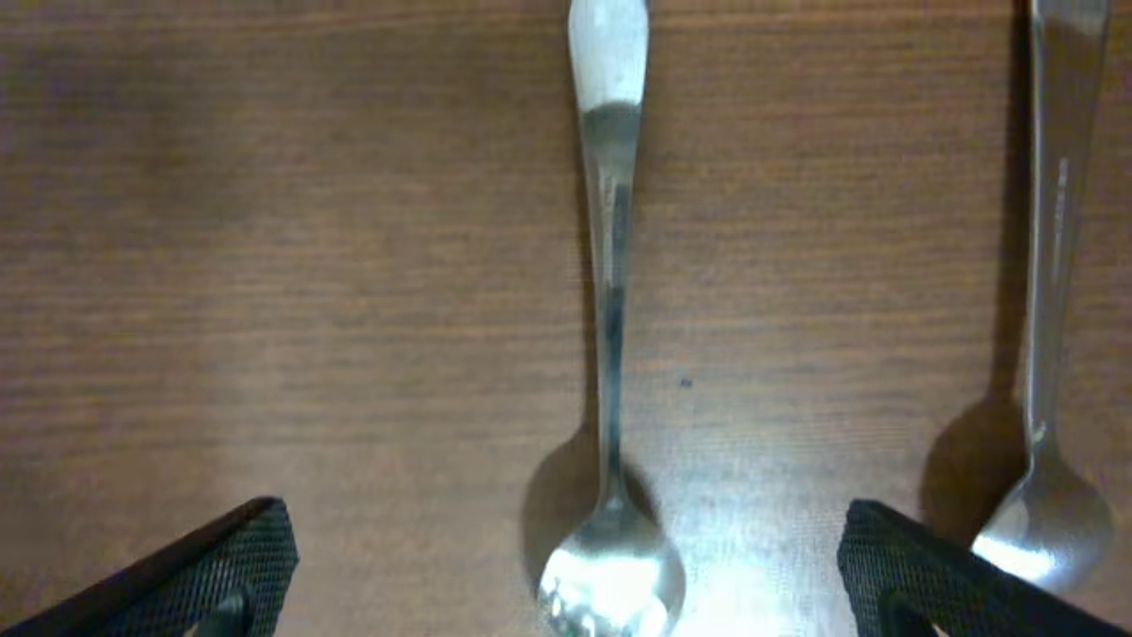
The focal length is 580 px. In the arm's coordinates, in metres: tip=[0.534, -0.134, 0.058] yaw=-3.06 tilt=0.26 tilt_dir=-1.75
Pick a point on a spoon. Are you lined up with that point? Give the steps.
Spoon: pixel (1044, 538)
Where the gripper would land: (545, 403)
Gap right in the picture ≈ 0.139 m
Gap up in the picture ≈ -0.038 m
Picture right, in the arm's axes = (cos(yaw), sin(yaw)) = (cos(-3.06), sin(-3.06)) = (-0.997, -0.082)
Picture up, in the arm's axes = (-sin(yaw), cos(yaw)) = (0.082, -0.997)
Move = gap right × picture right + gap up × picture up = 0.139 × (-0.997, -0.082) + (-0.038) × (0.082, -0.997) = (-0.142, 0.026) m
Goal = tip + move = (0.534, -0.134) + (-0.142, 0.026) = (0.392, -0.108) m
Distance to move = √((-0.142)² + 0.026²) = 0.144 m
Lined up (within 0.02 m)? 0.144 ≥ 0.02, so no
